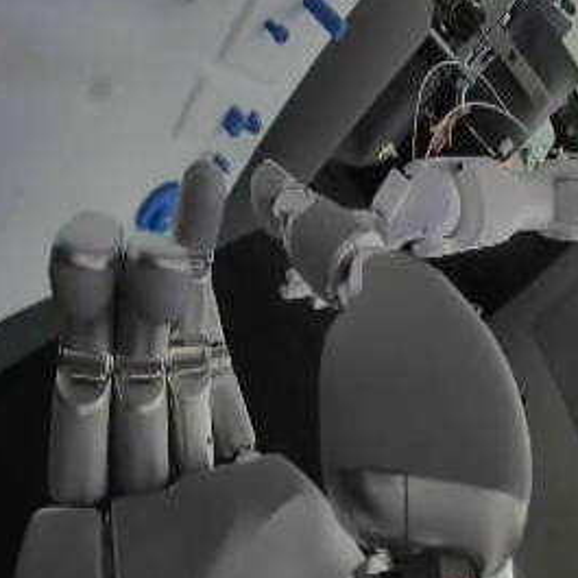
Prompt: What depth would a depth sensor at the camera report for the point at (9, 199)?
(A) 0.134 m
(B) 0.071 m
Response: (A) 0.134 m

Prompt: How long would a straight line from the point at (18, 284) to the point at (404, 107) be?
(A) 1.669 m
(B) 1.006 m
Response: (A) 1.669 m

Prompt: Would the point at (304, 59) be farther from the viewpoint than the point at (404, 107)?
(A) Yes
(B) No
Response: (B) No

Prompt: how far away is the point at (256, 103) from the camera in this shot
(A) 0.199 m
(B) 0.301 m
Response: (B) 0.301 m

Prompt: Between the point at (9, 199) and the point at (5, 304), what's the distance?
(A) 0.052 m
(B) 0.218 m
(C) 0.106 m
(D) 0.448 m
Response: (C) 0.106 m

